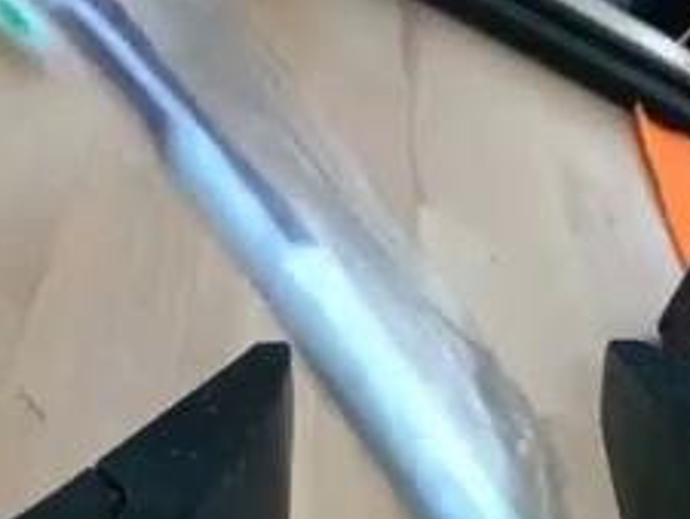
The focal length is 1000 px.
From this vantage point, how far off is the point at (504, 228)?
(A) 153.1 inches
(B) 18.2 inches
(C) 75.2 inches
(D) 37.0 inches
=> (B)
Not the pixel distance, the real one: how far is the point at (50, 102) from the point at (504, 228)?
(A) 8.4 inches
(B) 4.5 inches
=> (A)
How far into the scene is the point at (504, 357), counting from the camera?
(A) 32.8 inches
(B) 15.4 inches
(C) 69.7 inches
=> (B)
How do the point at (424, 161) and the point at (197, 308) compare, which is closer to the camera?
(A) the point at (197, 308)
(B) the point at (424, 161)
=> (A)
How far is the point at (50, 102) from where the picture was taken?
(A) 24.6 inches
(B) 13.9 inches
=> (B)
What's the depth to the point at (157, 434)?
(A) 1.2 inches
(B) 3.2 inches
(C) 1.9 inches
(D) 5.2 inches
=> (B)
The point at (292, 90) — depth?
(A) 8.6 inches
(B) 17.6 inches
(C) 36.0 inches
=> (B)
